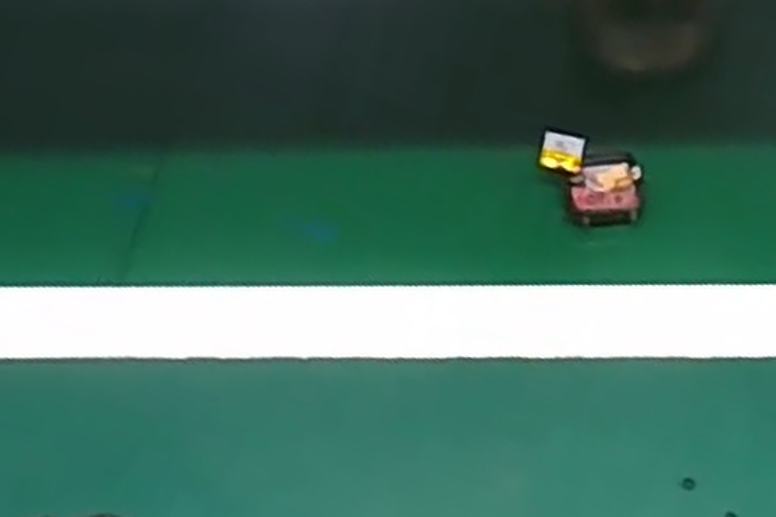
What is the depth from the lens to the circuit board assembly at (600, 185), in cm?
52.4
